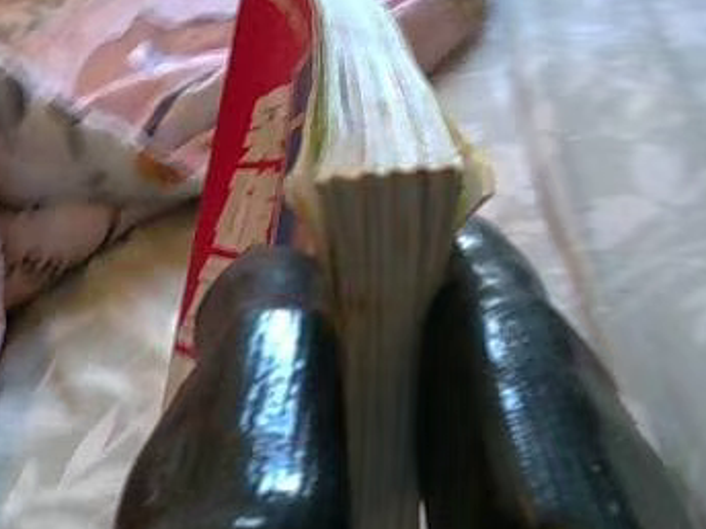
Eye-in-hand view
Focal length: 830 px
> Work out how far the spot at pixel <101, 452> is from the camera's viewpoint. Report lengths in cm. Number only.
32.4
> which is deeper the spot at pixel <487, 292> or the spot at pixel <614, 17>
spot at pixel <614, 17>
> Does the spot at pixel <198, 163> sit beyond the 110 cm mark from the camera?
No.
> The spot at pixel <407, 335> vs the spot at pixel <419, 31>, which is nearer the lens?
spot at pixel <407, 335>
> distance from camera to the spot at pixel <329, 33> in cm? Number only.
10.7
> Give me the direct distance from the spot at pixel <614, 17> to the spot at pixel <329, 33>. Report lengths in cm. Number only.
46.4
